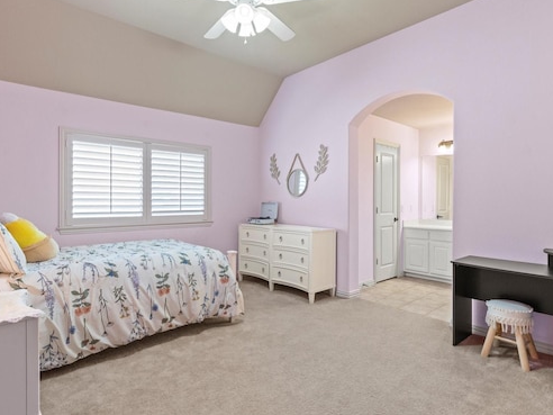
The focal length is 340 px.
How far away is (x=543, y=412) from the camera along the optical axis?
202 cm

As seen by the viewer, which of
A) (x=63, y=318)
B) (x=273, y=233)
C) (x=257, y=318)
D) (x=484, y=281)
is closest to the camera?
(x=63, y=318)

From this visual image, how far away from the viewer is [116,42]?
3605mm

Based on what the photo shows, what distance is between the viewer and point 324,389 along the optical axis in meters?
2.26

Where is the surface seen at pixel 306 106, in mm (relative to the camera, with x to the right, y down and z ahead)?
(421, -1428, 4774)

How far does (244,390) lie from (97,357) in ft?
4.31

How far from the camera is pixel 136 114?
432cm

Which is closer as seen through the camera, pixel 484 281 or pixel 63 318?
pixel 63 318

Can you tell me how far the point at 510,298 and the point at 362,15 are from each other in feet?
9.54

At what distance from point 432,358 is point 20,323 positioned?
2.74m

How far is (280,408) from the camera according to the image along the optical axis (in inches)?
81.3

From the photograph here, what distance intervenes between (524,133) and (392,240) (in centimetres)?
291

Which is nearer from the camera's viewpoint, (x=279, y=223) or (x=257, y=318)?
(x=257, y=318)

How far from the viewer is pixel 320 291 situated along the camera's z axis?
4.45 metres

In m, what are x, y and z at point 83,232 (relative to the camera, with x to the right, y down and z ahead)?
(-2.22, 0.28, 3.96)

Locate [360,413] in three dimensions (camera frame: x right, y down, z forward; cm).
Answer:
(49, 120, 202)

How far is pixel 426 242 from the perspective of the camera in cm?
540

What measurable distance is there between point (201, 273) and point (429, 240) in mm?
3775

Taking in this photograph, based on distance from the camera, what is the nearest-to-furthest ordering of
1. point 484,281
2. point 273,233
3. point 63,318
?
1. point 63,318
2. point 484,281
3. point 273,233

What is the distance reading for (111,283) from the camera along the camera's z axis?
273 cm

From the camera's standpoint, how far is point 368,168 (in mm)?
5001

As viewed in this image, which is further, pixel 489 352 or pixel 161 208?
pixel 161 208

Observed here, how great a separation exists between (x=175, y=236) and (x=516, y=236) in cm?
390
